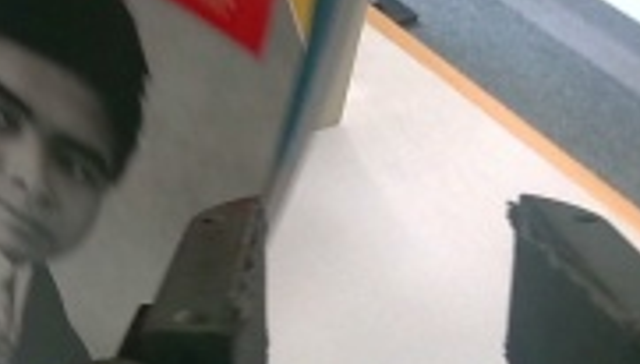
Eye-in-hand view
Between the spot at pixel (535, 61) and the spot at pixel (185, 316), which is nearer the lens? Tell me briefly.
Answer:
The spot at pixel (185, 316) sits closer.
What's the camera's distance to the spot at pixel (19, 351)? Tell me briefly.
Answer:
The spot at pixel (19, 351) sits about 320 mm away.
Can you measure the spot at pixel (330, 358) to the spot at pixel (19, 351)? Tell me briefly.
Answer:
Best guess: 143 mm.
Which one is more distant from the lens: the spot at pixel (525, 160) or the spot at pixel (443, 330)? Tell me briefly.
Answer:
Looks like the spot at pixel (525, 160).
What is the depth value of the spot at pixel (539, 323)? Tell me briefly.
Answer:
It's roughly 91 mm from the lens.
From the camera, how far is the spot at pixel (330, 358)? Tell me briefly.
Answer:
375 mm.
